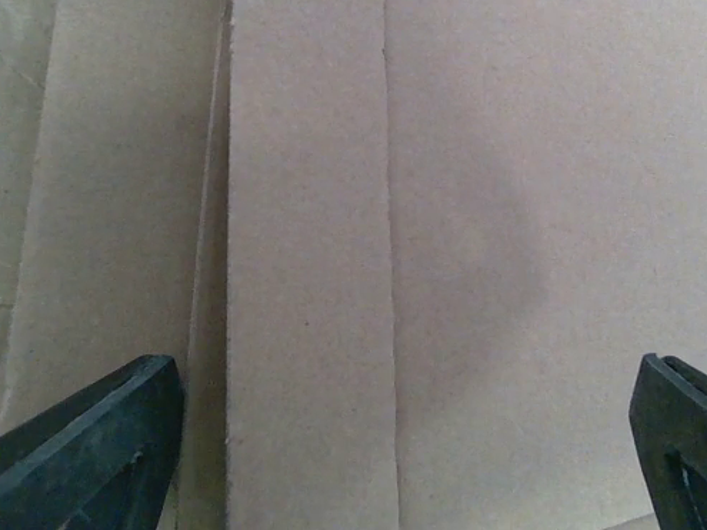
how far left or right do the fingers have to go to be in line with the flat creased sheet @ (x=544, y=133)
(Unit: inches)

1.2 inches to the right.

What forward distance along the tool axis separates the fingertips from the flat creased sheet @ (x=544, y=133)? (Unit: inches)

~1.9 inches.

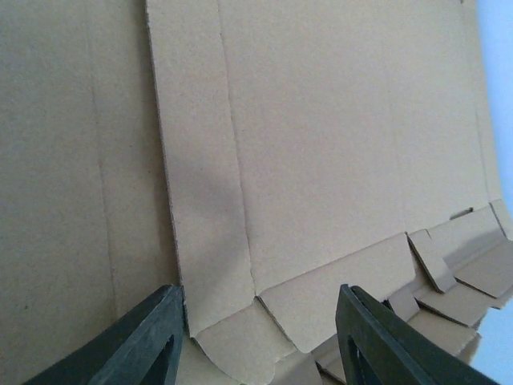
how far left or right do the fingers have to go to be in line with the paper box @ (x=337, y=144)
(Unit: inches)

1.8 inches to the right.

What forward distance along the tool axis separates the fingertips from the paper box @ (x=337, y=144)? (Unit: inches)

~4.2 inches.

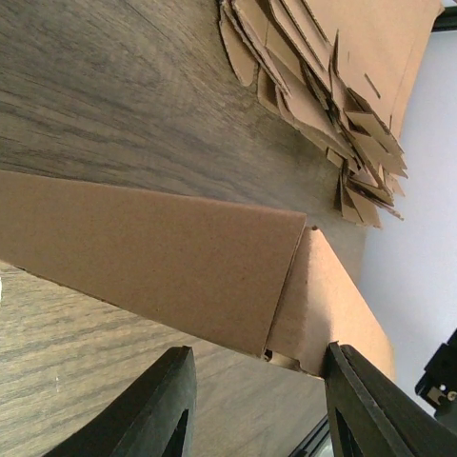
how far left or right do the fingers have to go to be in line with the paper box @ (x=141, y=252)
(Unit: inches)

1.2 inches to the left.

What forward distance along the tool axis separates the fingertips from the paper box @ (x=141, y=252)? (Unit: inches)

~0.5 inches.

